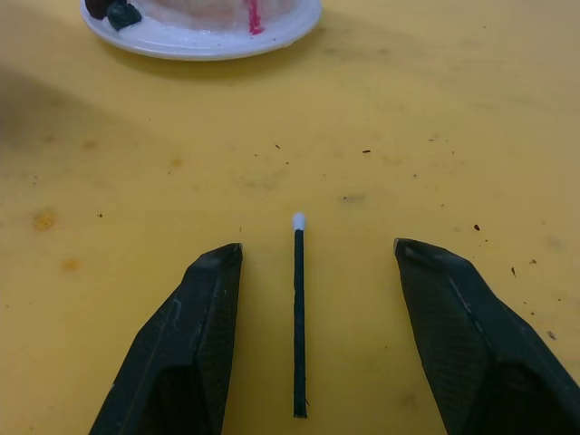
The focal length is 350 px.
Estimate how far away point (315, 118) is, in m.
0.146
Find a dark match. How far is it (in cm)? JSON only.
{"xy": [298, 313], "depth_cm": 9.3}
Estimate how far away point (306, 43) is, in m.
0.184
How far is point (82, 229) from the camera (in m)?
0.106
